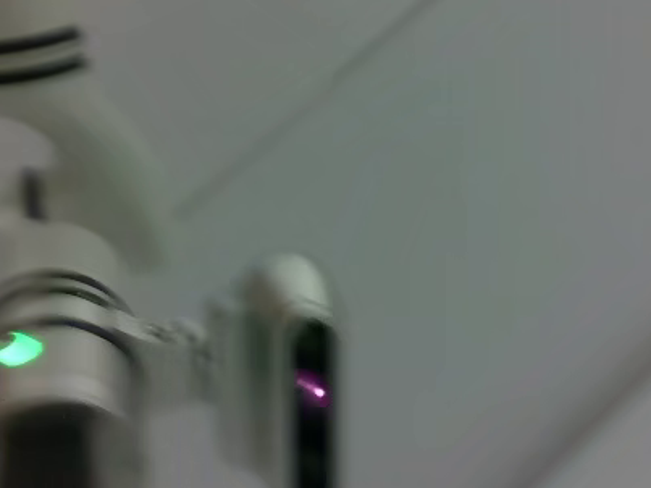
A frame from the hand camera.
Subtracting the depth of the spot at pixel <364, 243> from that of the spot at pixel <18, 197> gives -37.6cm.
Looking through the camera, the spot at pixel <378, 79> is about 75.4cm away.
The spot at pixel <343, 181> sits 76.5cm from the camera.
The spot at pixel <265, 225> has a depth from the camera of 76.1cm.
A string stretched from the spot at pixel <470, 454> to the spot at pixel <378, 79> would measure 32.7cm.
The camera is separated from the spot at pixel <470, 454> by 83.2cm.
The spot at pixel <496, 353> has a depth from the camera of 82.0cm.
